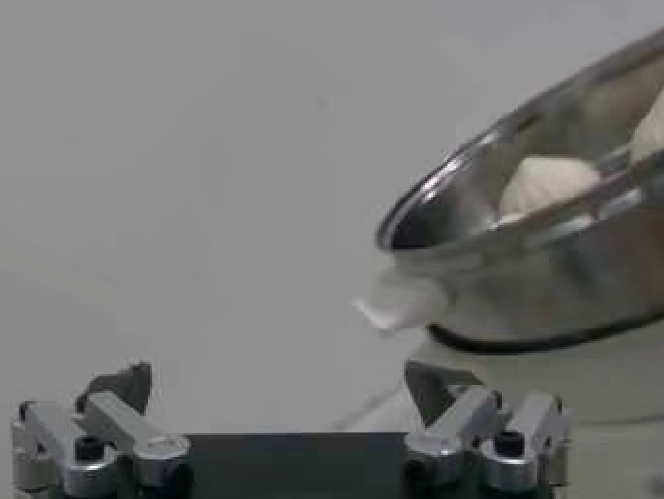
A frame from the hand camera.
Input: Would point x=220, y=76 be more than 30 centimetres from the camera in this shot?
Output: yes
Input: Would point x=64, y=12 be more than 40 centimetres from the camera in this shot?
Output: yes
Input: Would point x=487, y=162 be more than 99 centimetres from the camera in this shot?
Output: no
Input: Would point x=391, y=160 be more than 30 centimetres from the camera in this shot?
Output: yes
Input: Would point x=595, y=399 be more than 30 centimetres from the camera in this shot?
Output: yes
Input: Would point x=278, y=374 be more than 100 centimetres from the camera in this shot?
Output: no
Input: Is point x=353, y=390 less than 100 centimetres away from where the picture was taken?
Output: yes
